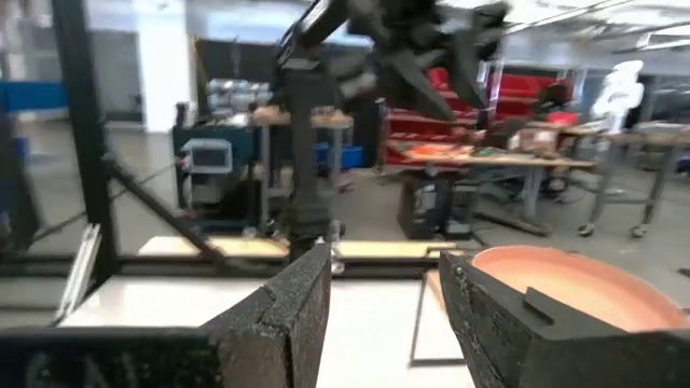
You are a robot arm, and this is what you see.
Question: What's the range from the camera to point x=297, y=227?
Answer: 0.631 metres

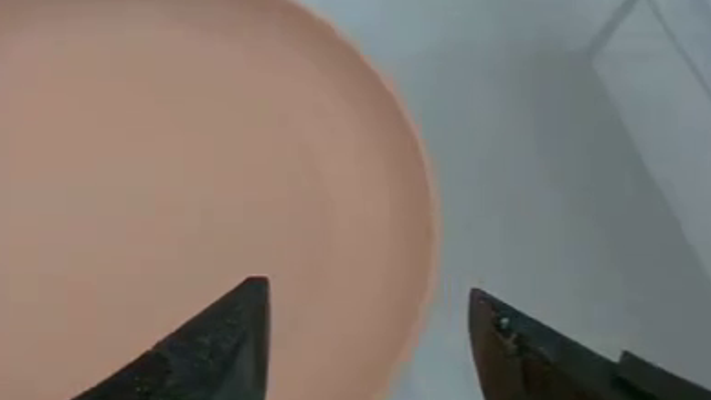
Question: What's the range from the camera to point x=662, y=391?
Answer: 0.067 metres

